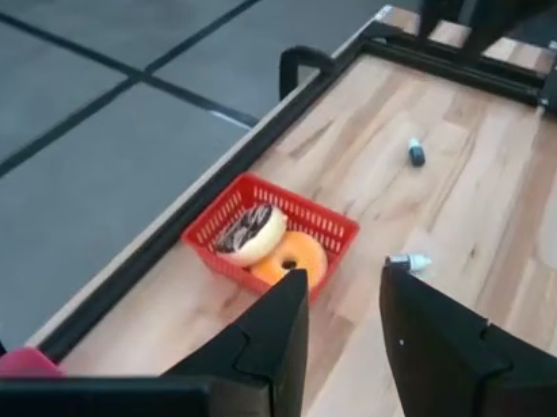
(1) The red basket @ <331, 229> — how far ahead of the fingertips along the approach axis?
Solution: 34.9 centimetres.
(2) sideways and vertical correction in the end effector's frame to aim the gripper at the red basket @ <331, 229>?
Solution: 1.3 centimetres to the right, 13.0 centimetres down.
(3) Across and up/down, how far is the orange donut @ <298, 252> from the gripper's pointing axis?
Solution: 2.2 centimetres to the left, 15.0 centimetres down.
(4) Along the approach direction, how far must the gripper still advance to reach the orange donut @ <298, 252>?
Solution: 33.2 centimetres.
